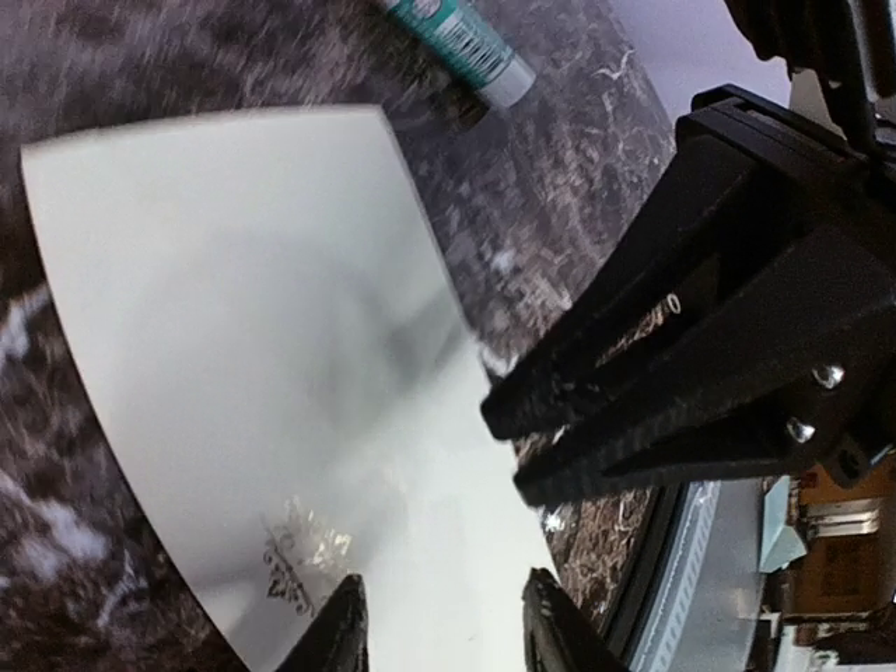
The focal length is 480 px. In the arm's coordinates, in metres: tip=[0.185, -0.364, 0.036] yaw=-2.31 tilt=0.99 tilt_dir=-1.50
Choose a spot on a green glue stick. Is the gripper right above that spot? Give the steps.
Green glue stick: at (450, 27)
Where the gripper would land: (361, 567)
Gap right in the image ≈ 0.022 m
Gap up in the image ≈ 0.184 m
Image right, in the arm's axes = (cos(yaw), sin(yaw)) = (cos(-2.31), sin(-2.31)) = (-0.674, -0.739)
Image up, in the arm's axes = (-sin(yaw), cos(yaw)) = (0.739, -0.674)
Move = gap right · image right + gap up · image up = 0.022 · (-0.674, -0.739) + 0.184 · (0.739, -0.674) = (0.121, -0.140) m
Target = tip + move = (0.185, -0.364) + (0.121, -0.140) = (0.306, -0.504) m
Distance to move = √(0.121² + (-0.140)²) = 0.185 m
Lined up (within 0.02 m)? 0.185 ≥ 0.02, so no
